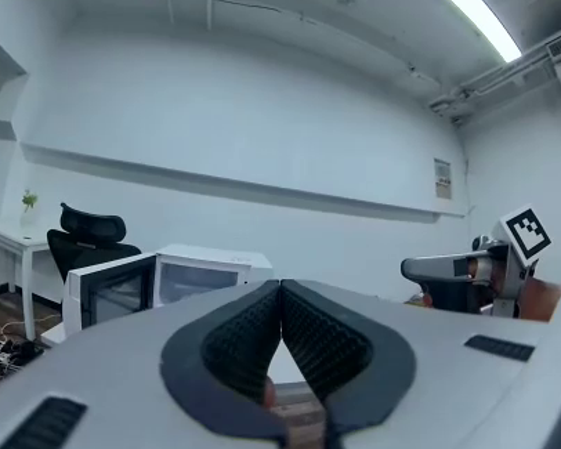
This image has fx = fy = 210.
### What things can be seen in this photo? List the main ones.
Microwave, chair, desk, plant, gripper fingers, white table, ceiling light, another gripper with a marker

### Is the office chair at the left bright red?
No, it's black.

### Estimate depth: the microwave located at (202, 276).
~0.98 meters

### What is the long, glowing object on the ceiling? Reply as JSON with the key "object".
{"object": "ceiling light"}

